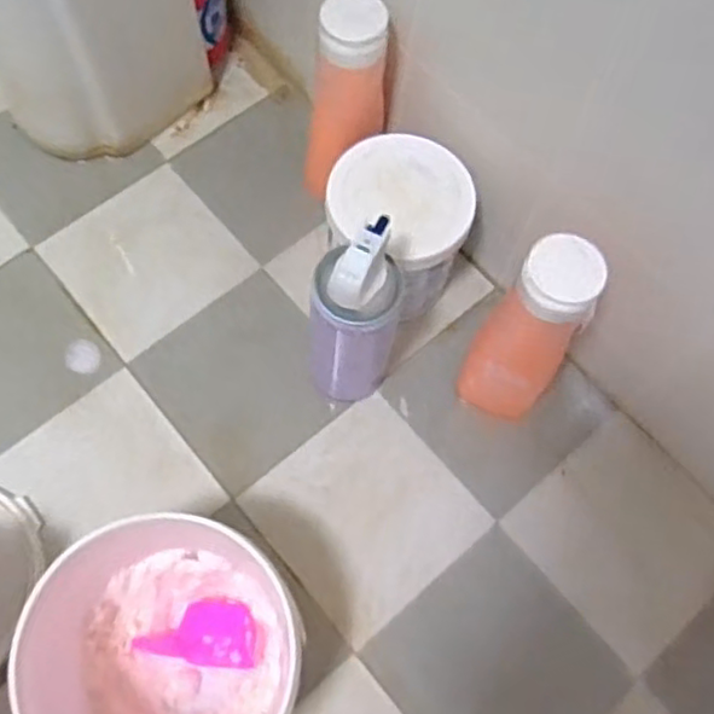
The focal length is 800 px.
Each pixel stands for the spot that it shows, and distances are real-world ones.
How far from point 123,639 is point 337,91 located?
0.45 metres

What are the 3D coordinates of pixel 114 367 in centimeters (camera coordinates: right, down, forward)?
(-21.0, 0.9, 68.5)

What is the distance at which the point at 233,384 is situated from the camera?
699 millimetres

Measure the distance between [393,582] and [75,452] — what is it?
28.3cm

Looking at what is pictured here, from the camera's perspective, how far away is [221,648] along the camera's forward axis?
0.58 m

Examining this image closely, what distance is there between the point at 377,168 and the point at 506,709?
1.401 ft

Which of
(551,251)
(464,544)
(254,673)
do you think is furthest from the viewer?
(464,544)

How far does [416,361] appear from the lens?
703 millimetres

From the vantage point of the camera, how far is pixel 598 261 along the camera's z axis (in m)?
0.50

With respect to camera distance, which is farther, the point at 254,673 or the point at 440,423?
the point at 440,423

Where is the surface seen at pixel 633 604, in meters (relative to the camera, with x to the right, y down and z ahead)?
(0.218, 0.195, 0.643)

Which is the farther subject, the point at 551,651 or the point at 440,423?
the point at 440,423

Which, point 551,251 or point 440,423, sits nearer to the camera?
point 551,251

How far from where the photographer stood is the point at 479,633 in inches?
24.78

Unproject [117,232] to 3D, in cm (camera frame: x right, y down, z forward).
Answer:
(-22.5, -11.7, 74.3)

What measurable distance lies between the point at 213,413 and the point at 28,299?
19.9 centimetres

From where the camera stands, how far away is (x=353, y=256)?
503mm

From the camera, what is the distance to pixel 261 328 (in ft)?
2.33

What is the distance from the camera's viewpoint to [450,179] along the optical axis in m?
0.62

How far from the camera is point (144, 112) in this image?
74.9 cm

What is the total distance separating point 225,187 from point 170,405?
0.844ft

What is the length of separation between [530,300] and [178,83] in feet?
1.42

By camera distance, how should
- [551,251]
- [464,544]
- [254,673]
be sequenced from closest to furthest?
1. [551,251]
2. [254,673]
3. [464,544]
